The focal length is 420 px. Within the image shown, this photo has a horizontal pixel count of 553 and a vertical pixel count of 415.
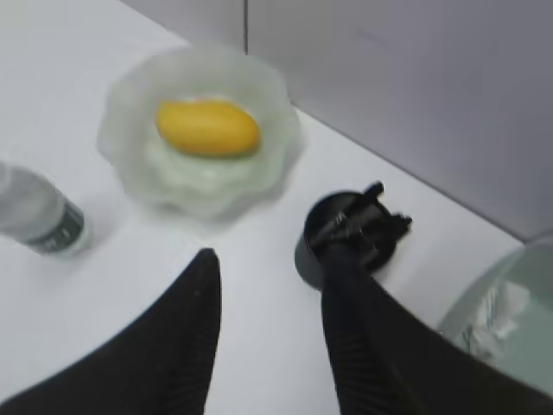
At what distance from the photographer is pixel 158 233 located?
0.47 meters

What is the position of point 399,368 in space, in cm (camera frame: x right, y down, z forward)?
(1.9, 2.7, 6.6)

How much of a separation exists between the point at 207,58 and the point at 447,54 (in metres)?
0.28

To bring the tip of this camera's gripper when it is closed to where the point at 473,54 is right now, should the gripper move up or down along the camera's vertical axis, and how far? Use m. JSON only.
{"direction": "up", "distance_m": 0.132}

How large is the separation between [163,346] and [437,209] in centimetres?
46.8

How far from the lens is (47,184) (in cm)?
35.6

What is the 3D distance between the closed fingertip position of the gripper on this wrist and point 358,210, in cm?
27.4

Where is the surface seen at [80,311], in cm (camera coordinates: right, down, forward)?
(-19.9, 12.1, 43.1)

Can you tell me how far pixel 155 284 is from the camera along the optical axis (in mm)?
445

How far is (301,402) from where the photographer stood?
40.7cm

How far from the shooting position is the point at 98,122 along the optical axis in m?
0.52

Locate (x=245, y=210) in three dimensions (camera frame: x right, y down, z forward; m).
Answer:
(-0.037, 0.021, 0.481)

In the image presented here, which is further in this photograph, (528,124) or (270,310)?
(270,310)

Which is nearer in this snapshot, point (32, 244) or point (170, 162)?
point (32, 244)

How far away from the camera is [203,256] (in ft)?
0.37

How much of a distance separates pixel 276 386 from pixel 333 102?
0.31 m

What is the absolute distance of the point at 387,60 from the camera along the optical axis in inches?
15.31

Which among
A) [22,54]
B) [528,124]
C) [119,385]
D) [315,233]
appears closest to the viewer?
[119,385]

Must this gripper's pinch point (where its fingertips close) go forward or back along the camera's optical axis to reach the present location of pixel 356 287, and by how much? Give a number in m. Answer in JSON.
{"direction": "back", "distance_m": 0.027}

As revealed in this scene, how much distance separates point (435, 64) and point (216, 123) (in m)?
0.23

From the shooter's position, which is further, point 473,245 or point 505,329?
point 473,245

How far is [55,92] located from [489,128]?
0.50 m

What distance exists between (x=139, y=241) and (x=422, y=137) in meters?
0.32

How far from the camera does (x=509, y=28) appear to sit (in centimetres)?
29.9

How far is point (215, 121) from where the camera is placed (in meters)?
0.47

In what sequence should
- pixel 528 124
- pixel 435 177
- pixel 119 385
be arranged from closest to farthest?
pixel 119 385 → pixel 528 124 → pixel 435 177

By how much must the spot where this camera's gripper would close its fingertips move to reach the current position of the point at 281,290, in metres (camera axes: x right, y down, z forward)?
(0.004, 0.078, 0.326)
